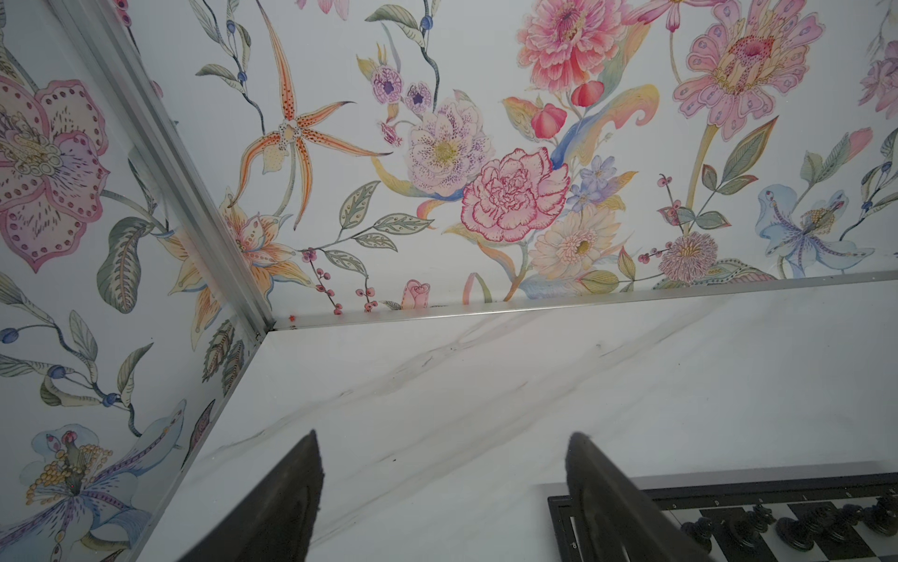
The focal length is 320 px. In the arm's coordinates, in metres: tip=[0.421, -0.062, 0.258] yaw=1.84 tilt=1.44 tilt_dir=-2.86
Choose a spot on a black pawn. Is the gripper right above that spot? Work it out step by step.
Black pawn: pixel (699, 529)
Going straight down, the gripper lands: below the picture
Offset right in the picture: about 0.178 m
Offset up in the picture: about 0.044 m
Picture right, in the arm's axes = (cos(yaw), sin(yaw)) = (cos(1.84), sin(1.84)) = (-0.266, 0.964)
Picture up, in the arm's axes = (-sin(yaw), cos(yaw)) = (-0.964, -0.266)
Move = offset right * picture right + offset up * picture up = 0.178 * (-0.266, 0.964) + 0.044 * (-0.964, -0.266) = (-0.090, 0.160) m
New position = tip + move = (0.421, -0.062) + (-0.090, 0.160) = (0.331, 0.098) m
Length of the move = sqrt((-0.090)^2 + 0.160^2) = 0.184 m
Lined up (within 0.02 m)? 0.184 >= 0.02, so no
